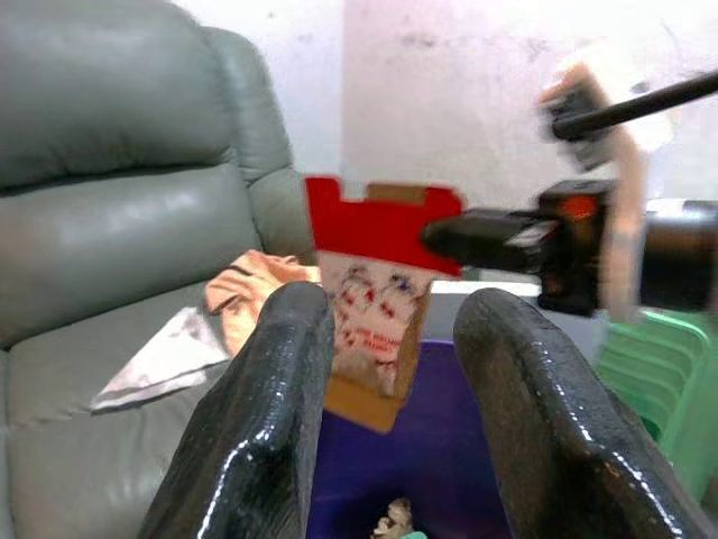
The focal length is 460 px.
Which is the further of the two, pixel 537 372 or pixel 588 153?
pixel 588 153

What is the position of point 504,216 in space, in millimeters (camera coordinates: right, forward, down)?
(74, 232, -27)

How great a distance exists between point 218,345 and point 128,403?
0.532 feet

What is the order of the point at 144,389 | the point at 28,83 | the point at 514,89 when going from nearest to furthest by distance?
1. the point at 144,389
2. the point at 28,83
3. the point at 514,89

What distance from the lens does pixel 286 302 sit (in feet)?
0.292

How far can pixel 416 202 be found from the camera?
0.887 feet

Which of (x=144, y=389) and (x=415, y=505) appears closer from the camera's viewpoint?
(x=415, y=505)

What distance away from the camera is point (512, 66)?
1.055 meters

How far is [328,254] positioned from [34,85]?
806mm

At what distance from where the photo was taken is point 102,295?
87.0cm

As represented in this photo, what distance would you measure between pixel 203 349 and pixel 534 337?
29.52 inches

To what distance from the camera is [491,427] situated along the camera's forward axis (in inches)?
3.33

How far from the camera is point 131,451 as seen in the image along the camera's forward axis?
0.555 meters

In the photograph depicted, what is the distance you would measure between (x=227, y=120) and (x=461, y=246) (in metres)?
0.937

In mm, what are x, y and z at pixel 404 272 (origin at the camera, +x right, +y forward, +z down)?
(28, 288, 3)

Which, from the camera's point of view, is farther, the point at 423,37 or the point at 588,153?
the point at 423,37

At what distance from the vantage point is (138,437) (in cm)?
57.5

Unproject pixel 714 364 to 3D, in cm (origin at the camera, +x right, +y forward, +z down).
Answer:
(51.9, 65.8, 14.2)

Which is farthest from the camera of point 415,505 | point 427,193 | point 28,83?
point 28,83

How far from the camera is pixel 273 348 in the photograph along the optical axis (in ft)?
0.228

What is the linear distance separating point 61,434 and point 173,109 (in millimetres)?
638

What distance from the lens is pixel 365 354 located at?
1.059 feet

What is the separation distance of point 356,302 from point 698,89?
0.723 feet
